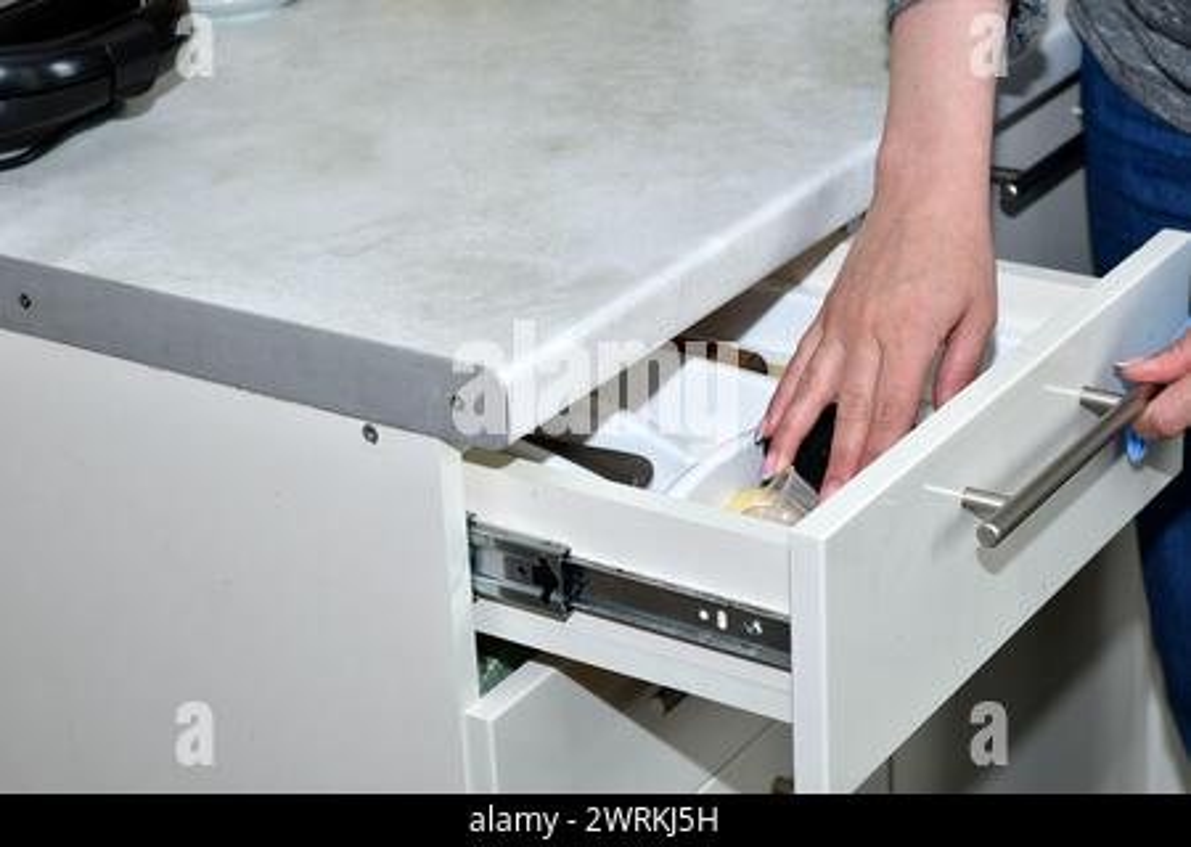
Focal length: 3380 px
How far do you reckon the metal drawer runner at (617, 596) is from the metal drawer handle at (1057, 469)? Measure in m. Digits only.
0.259
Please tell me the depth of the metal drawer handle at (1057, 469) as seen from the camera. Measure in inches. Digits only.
74.9
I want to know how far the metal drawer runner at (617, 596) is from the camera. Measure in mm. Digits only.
1873
